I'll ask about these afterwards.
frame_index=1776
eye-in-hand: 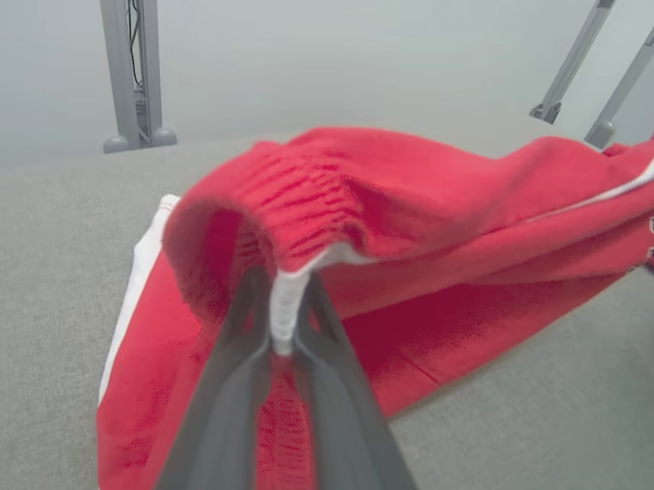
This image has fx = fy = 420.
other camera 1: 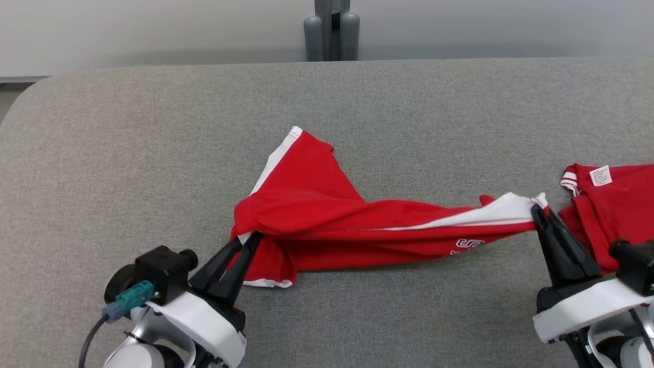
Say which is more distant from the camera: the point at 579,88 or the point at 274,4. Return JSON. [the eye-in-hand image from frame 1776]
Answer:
{"answer": "point at 579,88"}
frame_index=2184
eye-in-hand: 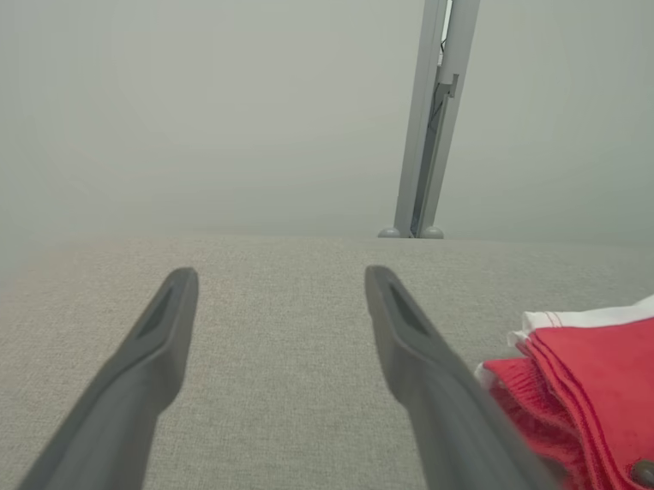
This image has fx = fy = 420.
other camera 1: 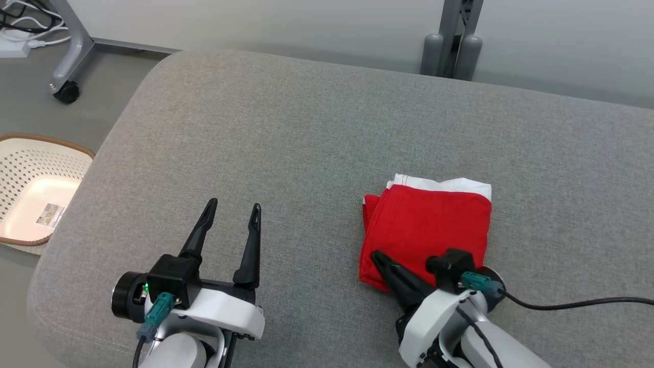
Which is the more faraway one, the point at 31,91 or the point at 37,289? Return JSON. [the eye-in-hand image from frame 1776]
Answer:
{"answer": "point at 31,91"}
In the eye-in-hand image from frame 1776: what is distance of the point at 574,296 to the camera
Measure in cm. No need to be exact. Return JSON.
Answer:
{"answer_cm": 23}
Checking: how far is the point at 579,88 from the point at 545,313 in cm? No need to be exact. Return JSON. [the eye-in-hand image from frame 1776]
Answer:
{"answer_cm": 112}
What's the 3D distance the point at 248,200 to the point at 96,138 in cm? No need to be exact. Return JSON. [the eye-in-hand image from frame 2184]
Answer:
{"answer_cm": 28}
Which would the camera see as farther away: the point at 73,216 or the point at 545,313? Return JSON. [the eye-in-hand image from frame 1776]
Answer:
{"answer": "point at 73,216"}
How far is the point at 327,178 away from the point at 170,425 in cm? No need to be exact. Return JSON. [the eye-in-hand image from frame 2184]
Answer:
{"answer_cm": 55}
